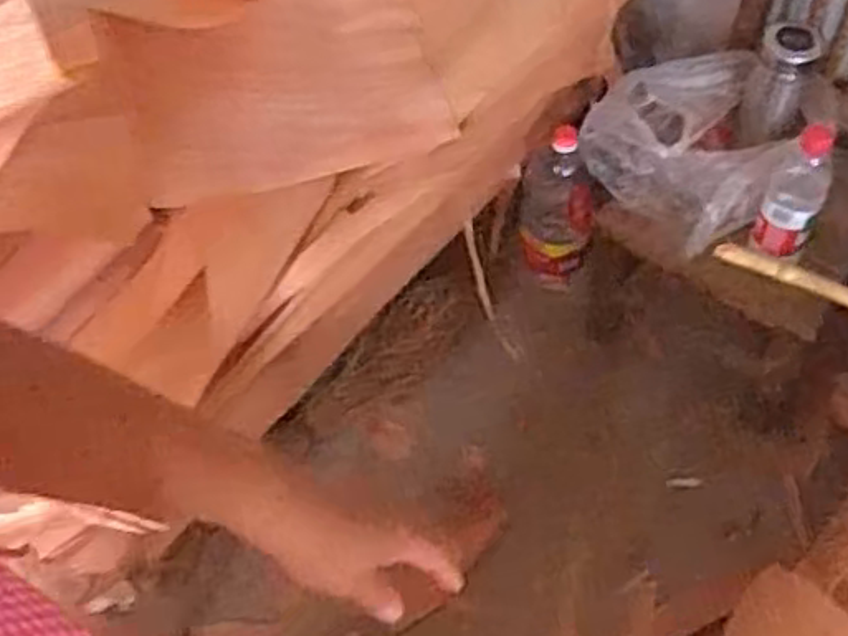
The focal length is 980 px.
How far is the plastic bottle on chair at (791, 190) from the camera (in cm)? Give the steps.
Edges: (830, 123), (768, 255)
Actual size ≈ 17.3 cm
Size in the image = √((830 − 768)² + (255 − 123)²) = 146 px
Distance from the camera = focal length × actual size / size in the image = 980 × 17.3 / 146 = 116.1 cm
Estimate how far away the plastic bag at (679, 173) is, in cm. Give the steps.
Edges: (582, 161), (752, 56)
Actual size ≈ 26.2 cm
Size in the image = √((752 − 582)² + (161 − 56)²) = 200 px
Distance from the camera = focal length × actual size / size in the image = 980 × 26.2 / 200 = 128.4 cm
